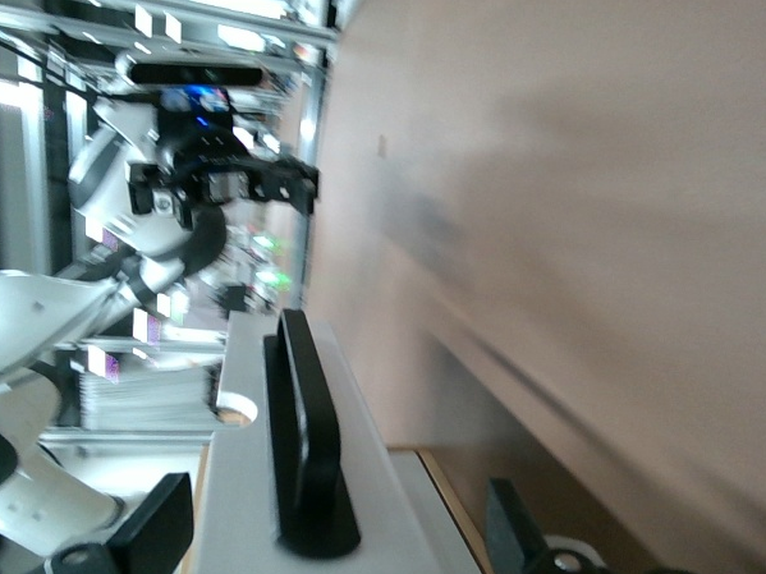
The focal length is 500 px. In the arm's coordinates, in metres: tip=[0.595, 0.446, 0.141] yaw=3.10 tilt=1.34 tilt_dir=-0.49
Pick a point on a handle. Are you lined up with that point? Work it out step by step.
Handle: pixel (303, 434)
Going straight down, the gripper lands at: (685, 476)
Offset right in the picture ≈ -0.015 m
Offset up in the picture ≈ 0.018 m
Picture right, in the arm's axes = (cos(yaw), sin(yaw)) = (cos(3.10), sin(3.10)) = (-0.999, 0.042)
Picture up, in the arm's axes = (-sin(yaw), cos(yaw)) = (-0.042, -0.999)
Move = offset right × picture right + offset up × picture up = -0.015 × (-0.999, 0.042) + 0.018 × (-0.042, -0.999) = (0.014, -0.019) m
Target = tip + move = (0.595, 0.446) + (0.014, -0.019) = (0.609, 0.427) m
Distance to move = √(0.014² + (-0.019)²) = 0.024 m
Lined up (within 0.02 m)? 0.024 ≥ 0.02, so no
